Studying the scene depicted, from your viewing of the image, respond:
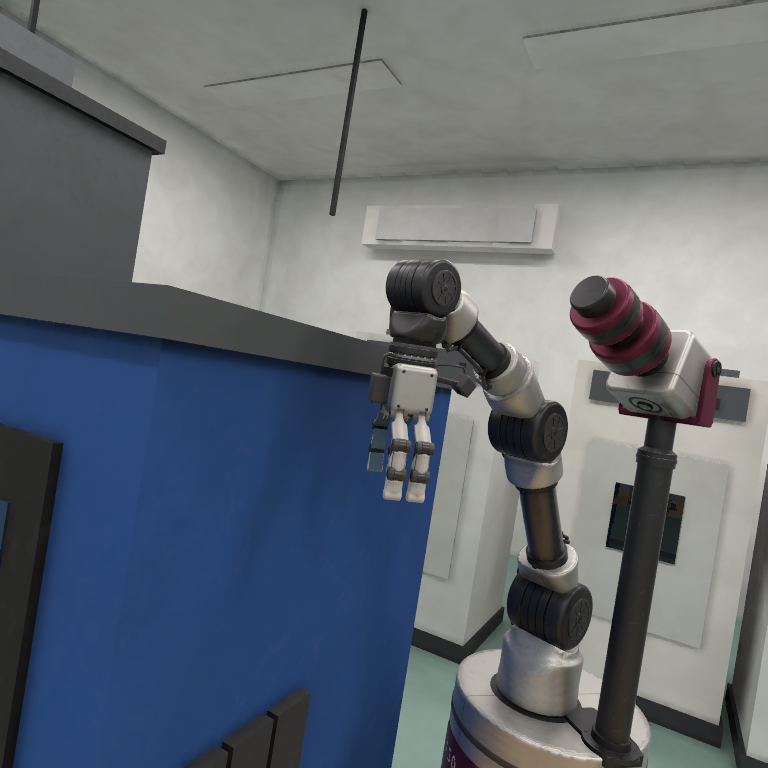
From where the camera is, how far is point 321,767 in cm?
97.0

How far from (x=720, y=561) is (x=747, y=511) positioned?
0.952ft

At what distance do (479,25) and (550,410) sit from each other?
12.457 feet

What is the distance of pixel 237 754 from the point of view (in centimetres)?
72.2

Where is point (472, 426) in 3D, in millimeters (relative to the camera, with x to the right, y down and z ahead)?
(522, 251, 3296)

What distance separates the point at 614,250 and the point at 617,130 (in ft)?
3.68

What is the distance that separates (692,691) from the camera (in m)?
2.87

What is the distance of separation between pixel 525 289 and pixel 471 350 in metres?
5.35

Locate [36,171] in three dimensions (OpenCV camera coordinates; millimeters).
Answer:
(-1073, -656, 1724)

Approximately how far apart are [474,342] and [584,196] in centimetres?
555.4

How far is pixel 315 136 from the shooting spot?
592.1 cm

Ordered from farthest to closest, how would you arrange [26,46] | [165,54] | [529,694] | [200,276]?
[200,276]
[165,54]
[26,46]
[529,694]

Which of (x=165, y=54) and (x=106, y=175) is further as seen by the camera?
(x=165, y=54)

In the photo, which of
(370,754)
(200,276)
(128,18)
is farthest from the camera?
(200,276)

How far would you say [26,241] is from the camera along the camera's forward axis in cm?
172.7

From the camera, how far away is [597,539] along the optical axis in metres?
3.12

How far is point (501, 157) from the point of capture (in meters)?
5.71

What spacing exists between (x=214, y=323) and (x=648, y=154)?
5.65m

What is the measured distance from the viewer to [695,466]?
292.3 centimetres

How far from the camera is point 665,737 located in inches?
110.51

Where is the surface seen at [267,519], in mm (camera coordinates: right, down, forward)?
(-154, 180, 740)

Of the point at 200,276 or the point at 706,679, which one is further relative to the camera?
the point at 200,276

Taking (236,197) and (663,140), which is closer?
(663,140)
